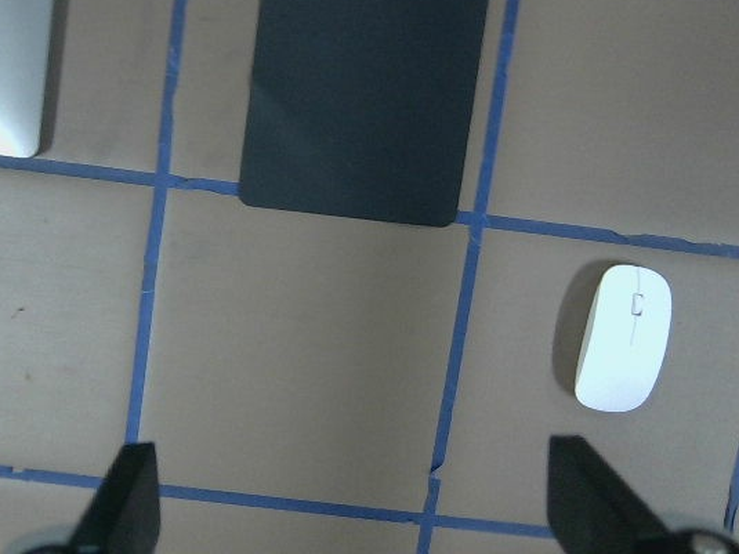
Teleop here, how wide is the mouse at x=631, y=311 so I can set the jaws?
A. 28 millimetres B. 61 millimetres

B.

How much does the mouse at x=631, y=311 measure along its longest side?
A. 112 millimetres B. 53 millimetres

A.

